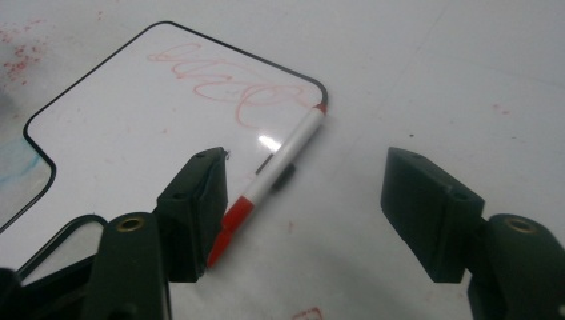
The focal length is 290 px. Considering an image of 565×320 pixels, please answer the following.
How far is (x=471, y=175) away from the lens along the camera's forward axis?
156mm

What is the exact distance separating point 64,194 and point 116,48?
6.10 inches

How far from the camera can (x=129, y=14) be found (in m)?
0.30

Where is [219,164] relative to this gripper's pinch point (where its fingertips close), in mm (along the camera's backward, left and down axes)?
(17, 29, -5)

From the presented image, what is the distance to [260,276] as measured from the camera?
5.81 inches

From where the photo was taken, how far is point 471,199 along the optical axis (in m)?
0.07

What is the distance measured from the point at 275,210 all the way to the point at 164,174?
7.8 centimetres

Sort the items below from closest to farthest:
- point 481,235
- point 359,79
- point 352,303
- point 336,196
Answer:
1. point 481,235
2. point 352,303
3. point 336,196
4. point 359,79

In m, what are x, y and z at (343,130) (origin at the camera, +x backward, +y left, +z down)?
(-0.185, -0.039, -0.019)

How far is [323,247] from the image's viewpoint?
0.15 metres

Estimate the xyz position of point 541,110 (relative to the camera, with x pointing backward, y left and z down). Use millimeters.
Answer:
(-169, -152, -29)

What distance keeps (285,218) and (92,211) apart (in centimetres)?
12.3

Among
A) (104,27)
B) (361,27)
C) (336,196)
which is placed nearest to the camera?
(336,196)

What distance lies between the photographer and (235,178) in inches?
6.97

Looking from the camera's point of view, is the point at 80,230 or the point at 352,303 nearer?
the point at 352,303

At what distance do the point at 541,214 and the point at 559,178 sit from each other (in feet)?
0.08

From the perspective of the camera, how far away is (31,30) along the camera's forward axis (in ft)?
1.06

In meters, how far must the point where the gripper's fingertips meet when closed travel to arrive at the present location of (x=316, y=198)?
0.06

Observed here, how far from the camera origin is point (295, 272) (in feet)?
0.48

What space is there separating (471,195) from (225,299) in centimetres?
12.1

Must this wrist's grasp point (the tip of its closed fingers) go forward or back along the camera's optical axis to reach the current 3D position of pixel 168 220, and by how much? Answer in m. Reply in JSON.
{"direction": "back", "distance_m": 0.040}

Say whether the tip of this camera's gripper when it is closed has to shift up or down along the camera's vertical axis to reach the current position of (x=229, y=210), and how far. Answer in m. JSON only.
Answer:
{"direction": "down", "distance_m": 0.021}

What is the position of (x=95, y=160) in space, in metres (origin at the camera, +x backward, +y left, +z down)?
(-0.203, 0.132, 0.001)

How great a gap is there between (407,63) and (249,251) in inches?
6.52

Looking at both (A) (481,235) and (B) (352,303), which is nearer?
(A) (481,235)

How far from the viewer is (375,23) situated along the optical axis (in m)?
0.23

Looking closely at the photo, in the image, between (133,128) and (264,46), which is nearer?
(133,128)
